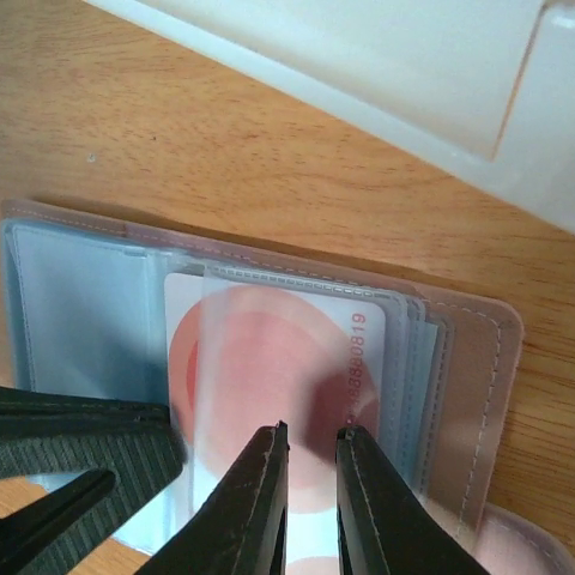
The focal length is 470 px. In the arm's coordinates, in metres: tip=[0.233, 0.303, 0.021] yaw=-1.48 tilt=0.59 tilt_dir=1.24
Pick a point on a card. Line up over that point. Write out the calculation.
Card: pixel (277, 347)
Where the gripper would land: (325, 439)
Gap right in the picture ≈ -0.011 m
Gap up in the picture ≈ 0.019 m
Picture right, in the arm's axes = (cos(yaw), sin(yaw)) = (cos(-1.48), sin(-1.48)) = (0.091, -0.996)
Picture up, in the arm's axes = (-sin(yaw), cos(yaw)) = (0.996, 0.091)
Move = gap right × picture right + gap up × picture up = -0.011 × (0.091, -0.996) + 0.019 × (0.996, 0.091) = (0.018, 0.013) m
New position = tip + move = (0.233, 0.303) + (0.018, 0.013) = (0.251, 0.316) m
Distance to move = √(0.018² + 0.013²) = 0.022 m
Already lined up (within 0.02 m)? 0.022 ≥ 0.02, so no
